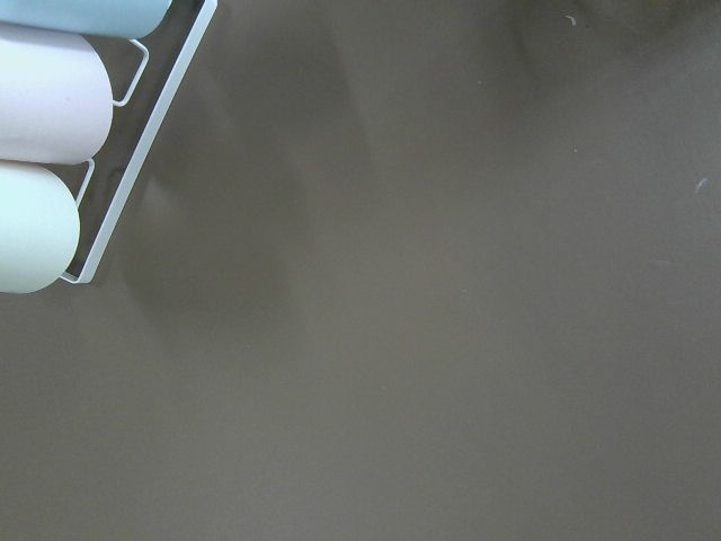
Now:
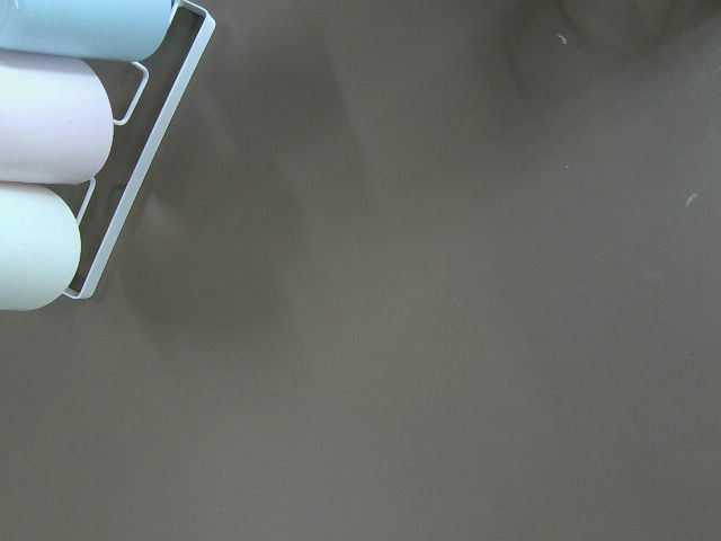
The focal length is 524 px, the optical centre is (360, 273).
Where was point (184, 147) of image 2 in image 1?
[184, 129]
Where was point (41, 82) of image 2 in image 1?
[39, 57]
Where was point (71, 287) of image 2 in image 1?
[69, 272]
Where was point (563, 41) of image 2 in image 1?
[572, 21]
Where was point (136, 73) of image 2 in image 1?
[136, 53]
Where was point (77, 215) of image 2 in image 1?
[76, 197]
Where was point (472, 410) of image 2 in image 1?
[477, 397]
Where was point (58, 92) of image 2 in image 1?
[56, 68]
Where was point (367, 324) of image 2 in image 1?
[371, 310]
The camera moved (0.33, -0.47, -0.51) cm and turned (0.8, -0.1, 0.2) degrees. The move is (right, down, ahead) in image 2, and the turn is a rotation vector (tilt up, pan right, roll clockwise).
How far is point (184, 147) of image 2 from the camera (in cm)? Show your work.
In image 1: (184, 129)
Lens distortion: small
Without the rotation = (184, 129) rotated by (-0.8, 0.1, -0.2) degrees = (185, 138)
Disparity in y = 138 - 147 = -9 px, too small to triangulate
Estimated depth ≈ 37.2 cm
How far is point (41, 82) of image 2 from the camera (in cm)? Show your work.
In image 1: (39, 57)
Lens distortion: small
Without the rotation = (39, 57) rotated by (-0.8, 0.1, -0.2) degrees = (41, 67)
Disparity in y = 67 - 82 = -15 px
Pixels from centre = 67 - 273 = -206 px
Depth = (focal length * move down - pixels from centre * move ahead) / disparity = (524 * (-0.47) - (-206) * (-0.51)) / (-15) = (-246.28 - 105.06) / (-15) = -351.34 / (-15) = 23.4 cm
